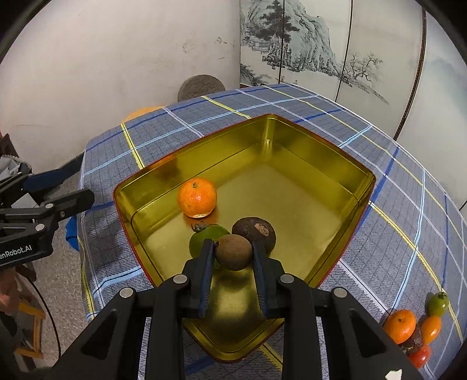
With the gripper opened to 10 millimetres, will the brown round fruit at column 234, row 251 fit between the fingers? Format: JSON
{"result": false}
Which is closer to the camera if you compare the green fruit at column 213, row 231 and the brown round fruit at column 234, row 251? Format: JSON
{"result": "brown round fruit"}
